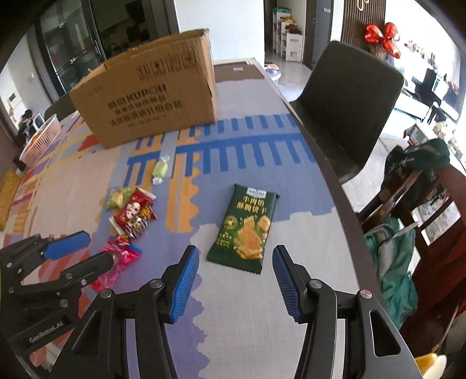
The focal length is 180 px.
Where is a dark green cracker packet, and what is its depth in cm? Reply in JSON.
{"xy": [238, 245], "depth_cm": 16.4}
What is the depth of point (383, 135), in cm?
134.0
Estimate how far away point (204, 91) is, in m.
0.22
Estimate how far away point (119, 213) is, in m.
0.18
